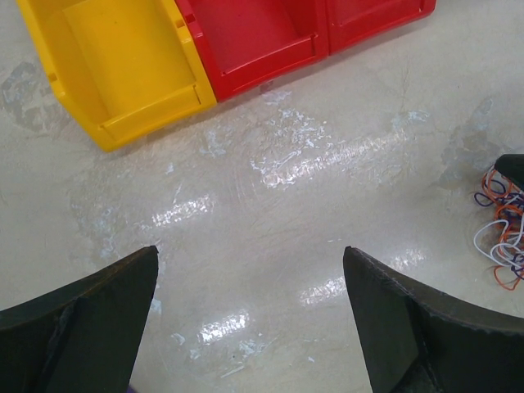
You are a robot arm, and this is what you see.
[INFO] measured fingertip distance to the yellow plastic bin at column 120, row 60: 294 millimeters
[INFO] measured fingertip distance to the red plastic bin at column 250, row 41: 274 millimeters
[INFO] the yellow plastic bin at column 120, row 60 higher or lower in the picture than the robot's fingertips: higher
